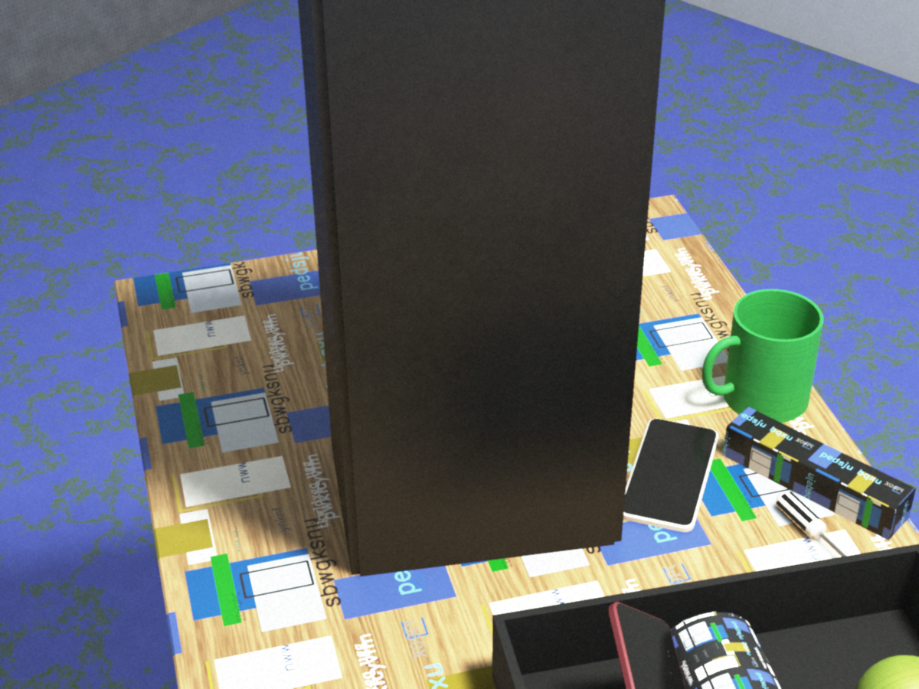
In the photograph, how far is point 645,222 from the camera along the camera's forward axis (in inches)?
47.55

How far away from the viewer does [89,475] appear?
9.335 ft

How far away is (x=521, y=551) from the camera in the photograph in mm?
1404

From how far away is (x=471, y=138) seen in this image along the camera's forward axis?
44.55 inches

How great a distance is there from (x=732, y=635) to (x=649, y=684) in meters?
0.10

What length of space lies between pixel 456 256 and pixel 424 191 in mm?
66

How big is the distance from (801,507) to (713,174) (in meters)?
2.35

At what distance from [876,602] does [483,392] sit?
0.40 m

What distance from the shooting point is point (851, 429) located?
2937mm

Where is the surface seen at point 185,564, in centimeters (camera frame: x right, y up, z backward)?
(-25.3, -20.3, -140.3)

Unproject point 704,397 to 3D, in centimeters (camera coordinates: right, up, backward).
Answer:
(25.7, -5.6, -159.0)

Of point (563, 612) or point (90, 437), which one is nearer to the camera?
point (563, 612)

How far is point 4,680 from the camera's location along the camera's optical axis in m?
2.46

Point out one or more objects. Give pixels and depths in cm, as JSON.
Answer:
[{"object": "box", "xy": [819, 472], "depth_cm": 143.9}, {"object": "screwdriver", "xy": [804, 518], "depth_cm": 142.0}]

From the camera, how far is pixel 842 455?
1.46 m

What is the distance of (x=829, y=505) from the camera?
1.45 m

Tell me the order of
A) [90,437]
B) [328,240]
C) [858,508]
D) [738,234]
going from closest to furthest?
[328,240]
[858,508]
[90,437]
[738,234]

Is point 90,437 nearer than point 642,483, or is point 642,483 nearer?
point 642,483
